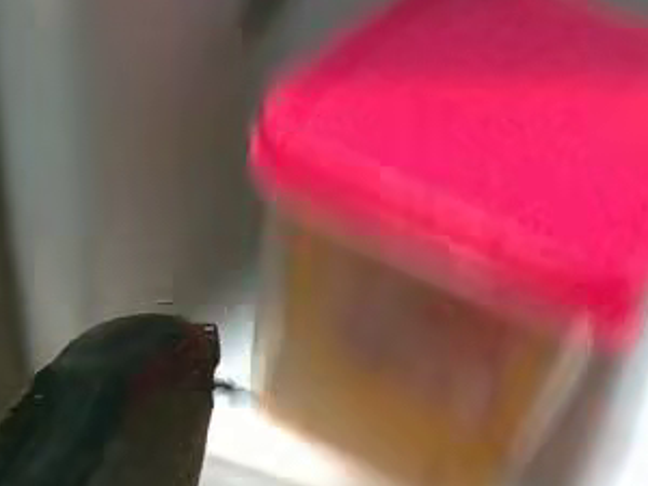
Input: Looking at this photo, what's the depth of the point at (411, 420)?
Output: I'd estimate 6 inches.
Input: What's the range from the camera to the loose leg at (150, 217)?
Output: I can't spot any loose leg.
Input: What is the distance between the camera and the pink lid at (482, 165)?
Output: It's 5 inches away.
